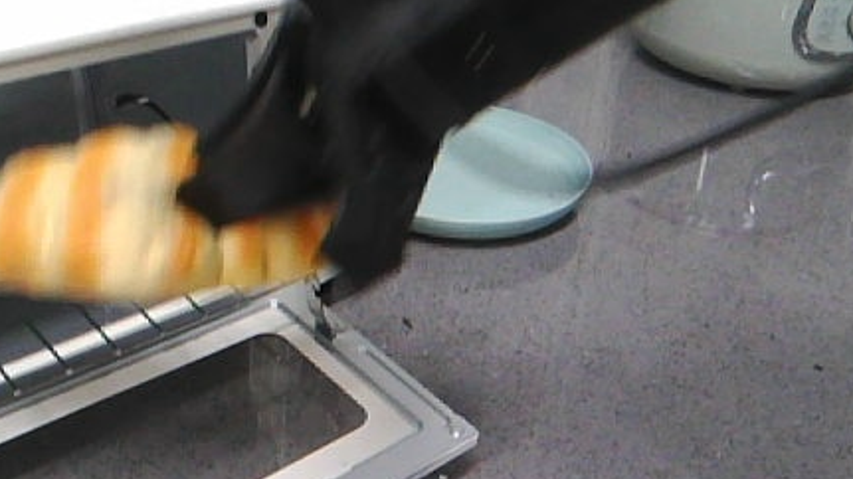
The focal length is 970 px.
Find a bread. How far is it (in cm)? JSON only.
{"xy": [78, 222], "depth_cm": 33.4}
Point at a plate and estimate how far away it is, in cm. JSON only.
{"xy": [509, 175], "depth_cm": 74.6}
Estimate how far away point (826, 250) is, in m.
0.696
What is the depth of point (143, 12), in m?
0.420
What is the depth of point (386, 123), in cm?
30.3
